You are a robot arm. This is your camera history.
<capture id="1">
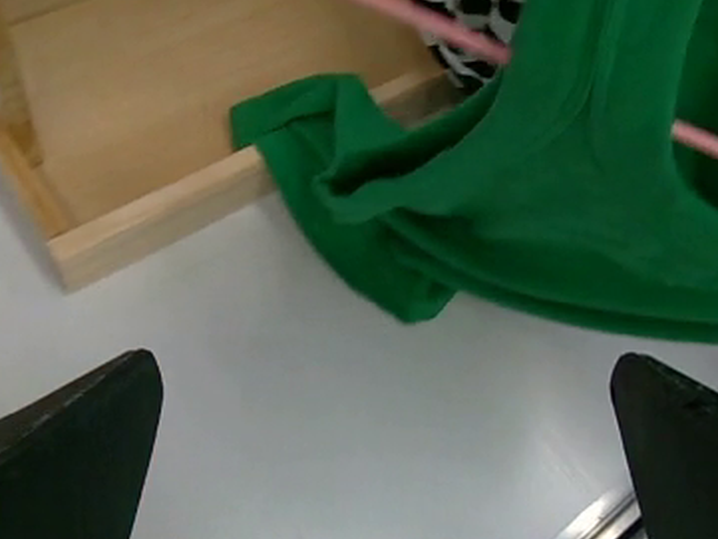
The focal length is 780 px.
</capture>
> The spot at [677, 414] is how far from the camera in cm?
11.9 centimetres
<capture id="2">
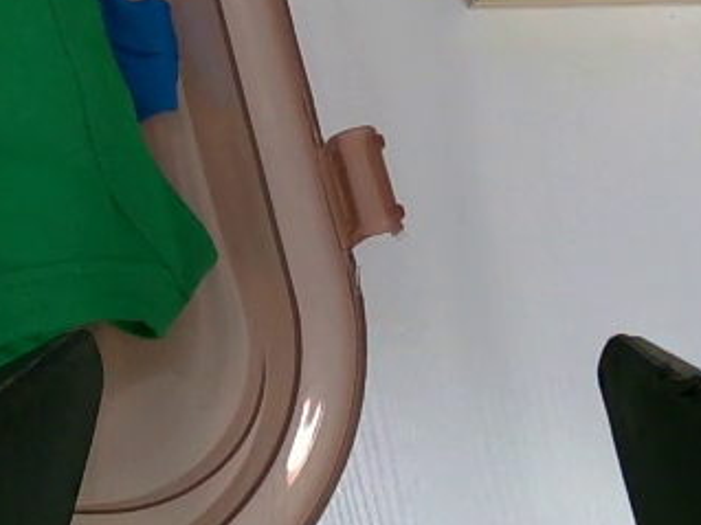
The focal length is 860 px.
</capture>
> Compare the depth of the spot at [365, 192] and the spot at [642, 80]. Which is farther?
the spot at [642, 80]
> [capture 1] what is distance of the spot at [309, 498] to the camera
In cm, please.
49.4 centimetres
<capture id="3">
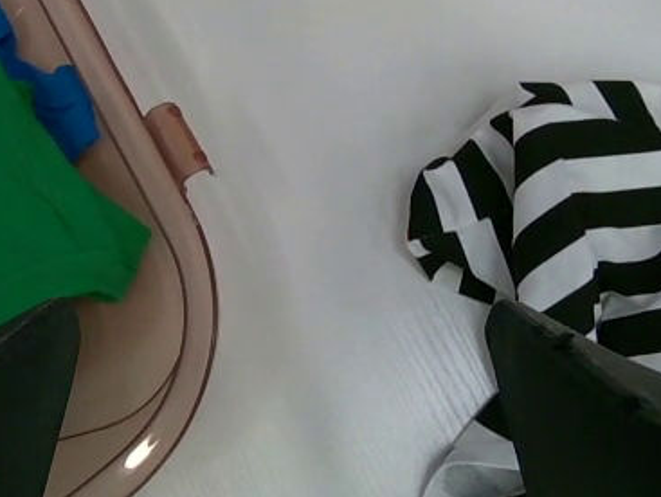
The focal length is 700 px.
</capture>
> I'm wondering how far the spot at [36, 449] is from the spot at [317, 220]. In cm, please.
29.3 centimetres
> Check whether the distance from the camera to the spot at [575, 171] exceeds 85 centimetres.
no
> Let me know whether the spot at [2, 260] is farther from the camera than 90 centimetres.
no
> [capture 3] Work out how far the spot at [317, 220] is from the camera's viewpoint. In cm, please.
41.0 centimetres
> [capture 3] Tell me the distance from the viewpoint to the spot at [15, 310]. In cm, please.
33.3 centimetres
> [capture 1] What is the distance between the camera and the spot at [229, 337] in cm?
53.3 centimetres
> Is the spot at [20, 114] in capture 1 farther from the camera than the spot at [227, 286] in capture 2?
yes
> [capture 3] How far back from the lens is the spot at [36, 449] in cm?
12.6 centimetres
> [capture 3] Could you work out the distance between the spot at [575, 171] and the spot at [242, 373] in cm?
20.7 centimetres
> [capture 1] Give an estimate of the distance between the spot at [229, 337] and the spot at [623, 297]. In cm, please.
29.2 centimetres
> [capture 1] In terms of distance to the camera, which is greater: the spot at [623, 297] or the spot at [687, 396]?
the spot at [623, 297]
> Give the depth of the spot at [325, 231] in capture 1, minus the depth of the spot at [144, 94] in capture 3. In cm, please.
12.6 centimetres
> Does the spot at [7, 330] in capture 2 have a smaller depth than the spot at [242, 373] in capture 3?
yes
